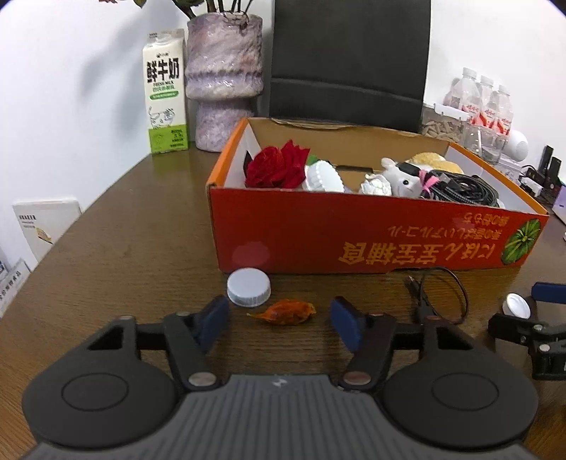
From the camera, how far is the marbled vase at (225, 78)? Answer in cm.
It's roughly 34.0 centimeters from the lens.
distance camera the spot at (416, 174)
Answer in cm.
Somewhere near 23.0 centimeters.
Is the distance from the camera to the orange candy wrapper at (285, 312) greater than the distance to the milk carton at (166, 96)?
No
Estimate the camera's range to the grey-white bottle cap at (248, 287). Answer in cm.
About 17.1 centimeters.
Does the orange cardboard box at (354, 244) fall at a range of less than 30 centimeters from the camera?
Yes
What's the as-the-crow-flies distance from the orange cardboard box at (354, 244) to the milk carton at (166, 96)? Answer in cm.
approx 40.2 centimeters
